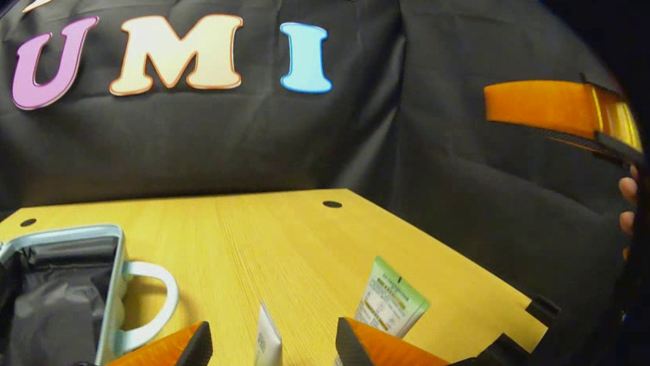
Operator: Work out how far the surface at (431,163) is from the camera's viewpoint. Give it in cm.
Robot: 77.8 cm
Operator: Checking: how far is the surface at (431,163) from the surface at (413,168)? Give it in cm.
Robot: 7.6 cm
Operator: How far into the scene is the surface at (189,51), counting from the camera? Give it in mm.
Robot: 503 mm
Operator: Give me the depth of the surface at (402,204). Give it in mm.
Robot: 863 mm
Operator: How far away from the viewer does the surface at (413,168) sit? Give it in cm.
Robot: 83.6 cm
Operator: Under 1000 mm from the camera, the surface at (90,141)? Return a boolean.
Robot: True
